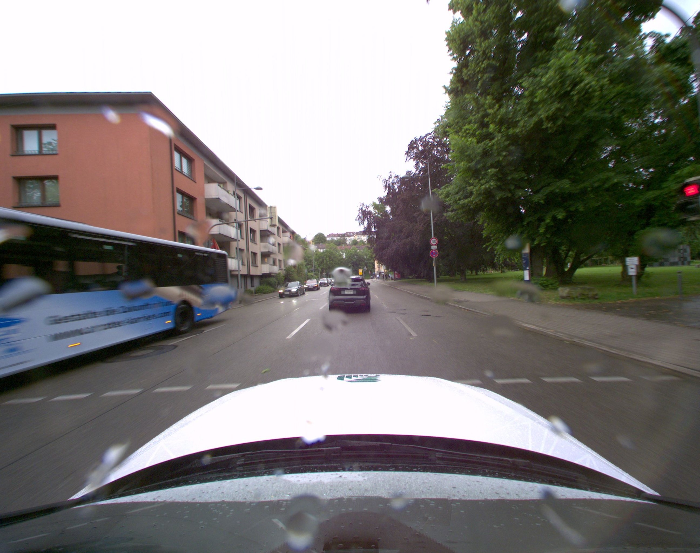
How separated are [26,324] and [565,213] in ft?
59.7

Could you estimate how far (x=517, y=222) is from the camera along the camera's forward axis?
608 inches

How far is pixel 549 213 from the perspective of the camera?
13081 millimetres

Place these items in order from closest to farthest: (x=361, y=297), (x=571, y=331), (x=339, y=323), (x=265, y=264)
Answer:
(x=571, y=331)
(x=339, y=323)
(x=361, y=297)
(x=265, y=264)

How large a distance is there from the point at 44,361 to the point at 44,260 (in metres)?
3.80

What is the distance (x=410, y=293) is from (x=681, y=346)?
18416 millimetres

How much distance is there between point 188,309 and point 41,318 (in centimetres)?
389

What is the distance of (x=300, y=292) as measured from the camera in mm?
25695

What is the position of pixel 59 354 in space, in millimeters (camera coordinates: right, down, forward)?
(-5452, 1452, 4832)

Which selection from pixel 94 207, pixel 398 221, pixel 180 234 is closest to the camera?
pixel 94 207

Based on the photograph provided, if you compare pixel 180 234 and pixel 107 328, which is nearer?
pixel 107 328

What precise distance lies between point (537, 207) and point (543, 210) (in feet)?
2.41

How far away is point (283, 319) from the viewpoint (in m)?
10.0

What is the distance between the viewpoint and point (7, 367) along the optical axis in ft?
13.5

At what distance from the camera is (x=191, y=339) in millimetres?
7501

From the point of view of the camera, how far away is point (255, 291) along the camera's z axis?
1248 inches

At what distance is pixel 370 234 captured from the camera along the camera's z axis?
45425 millimetres

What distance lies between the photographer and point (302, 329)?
7.71 metres

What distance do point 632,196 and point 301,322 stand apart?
617 inches

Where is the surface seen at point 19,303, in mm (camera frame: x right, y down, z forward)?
(-5533, 470, 4321)

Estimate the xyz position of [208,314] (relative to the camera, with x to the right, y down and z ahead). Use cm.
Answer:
(-542, 143, 969)

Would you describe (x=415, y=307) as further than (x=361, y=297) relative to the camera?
Yes

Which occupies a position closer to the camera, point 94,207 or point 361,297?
point 361,297
